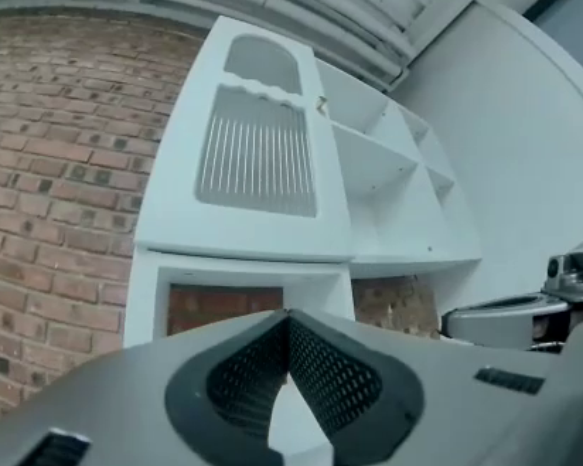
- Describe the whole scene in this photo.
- A white cabinet with a paned door and open shelves stands beside a brick-patterned surface, with a plain pale wall on the other side. Two dark, textured gripper fingers reach in from the bottom of the view. Part of another grey and black device shows at the right edge.
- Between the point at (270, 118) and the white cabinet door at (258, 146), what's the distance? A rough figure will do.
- The distance is about 0.08 m.
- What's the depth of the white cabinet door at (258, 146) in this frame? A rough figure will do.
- Around 0.32 m.
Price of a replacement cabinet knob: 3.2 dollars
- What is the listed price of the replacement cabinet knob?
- 3.2 dollars
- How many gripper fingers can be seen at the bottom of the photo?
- There are two gripper fingers.
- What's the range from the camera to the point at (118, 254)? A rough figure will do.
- It's 0.44 m away.
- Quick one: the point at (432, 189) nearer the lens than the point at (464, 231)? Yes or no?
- Yes
